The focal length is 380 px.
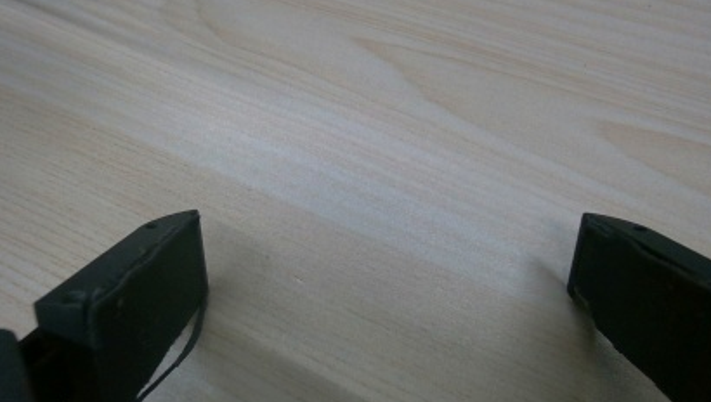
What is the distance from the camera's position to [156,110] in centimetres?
12.3

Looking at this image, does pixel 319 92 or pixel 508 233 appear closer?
pixel 508 233

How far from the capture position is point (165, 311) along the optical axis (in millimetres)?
68

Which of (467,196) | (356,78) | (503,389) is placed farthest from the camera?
(356,78)

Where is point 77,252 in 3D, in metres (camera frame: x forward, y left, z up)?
(0.101, 0.076, -0.014)

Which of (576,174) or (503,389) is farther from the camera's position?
(576,174)

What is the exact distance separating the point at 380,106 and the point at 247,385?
0.089 metres

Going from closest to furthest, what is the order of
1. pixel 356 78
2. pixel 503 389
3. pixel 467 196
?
pixel 503 389, pixel 467 196, pixel 356 78

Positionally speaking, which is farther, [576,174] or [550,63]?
[550,63]

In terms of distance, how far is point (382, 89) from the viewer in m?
0.128

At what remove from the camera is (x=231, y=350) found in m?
0.091

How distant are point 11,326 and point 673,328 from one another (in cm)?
14.1

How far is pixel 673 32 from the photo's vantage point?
142mm

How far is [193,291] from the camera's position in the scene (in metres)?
0.078

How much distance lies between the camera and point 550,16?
0.145 meters

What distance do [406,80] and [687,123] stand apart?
9.2 cm

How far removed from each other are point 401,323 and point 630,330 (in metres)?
0.047

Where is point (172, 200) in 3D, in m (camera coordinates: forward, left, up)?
(0.109, 0.053, 0.000)

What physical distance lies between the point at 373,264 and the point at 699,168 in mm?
105

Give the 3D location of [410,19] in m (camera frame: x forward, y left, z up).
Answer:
(0.144, -0.021, 0.070)

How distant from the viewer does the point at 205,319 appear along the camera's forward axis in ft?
0.308

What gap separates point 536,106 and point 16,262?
16.1cm

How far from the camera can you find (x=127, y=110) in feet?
0.403
